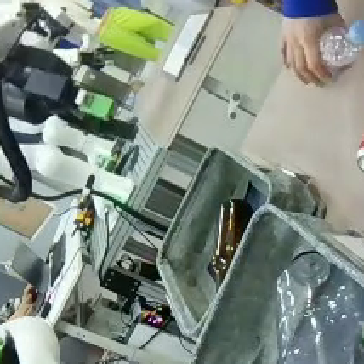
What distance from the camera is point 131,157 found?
2.73 metres

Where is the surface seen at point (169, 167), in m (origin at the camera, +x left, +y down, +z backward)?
(0.060, -0.068, -2.909)

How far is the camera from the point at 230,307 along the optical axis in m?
0.66

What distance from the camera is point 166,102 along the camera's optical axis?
2699 millimetres

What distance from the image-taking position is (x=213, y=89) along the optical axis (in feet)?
8.36

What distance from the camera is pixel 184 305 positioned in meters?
0.83

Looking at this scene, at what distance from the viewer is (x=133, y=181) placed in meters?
2.53

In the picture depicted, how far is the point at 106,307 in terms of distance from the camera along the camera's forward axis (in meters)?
2.66

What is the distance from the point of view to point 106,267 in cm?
248.0

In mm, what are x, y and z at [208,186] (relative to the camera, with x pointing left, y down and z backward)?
(-42, 7, -981)

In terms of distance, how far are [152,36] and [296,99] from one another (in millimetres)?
4735

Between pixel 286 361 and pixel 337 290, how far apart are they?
0.315ft

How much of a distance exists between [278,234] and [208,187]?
34.9cm

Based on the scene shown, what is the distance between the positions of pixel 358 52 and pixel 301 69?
9.1 centimetres

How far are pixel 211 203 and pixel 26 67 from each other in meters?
0.40

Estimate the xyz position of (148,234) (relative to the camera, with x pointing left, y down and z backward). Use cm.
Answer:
(12.9, 20.3, -240.1)

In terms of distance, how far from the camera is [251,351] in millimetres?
679
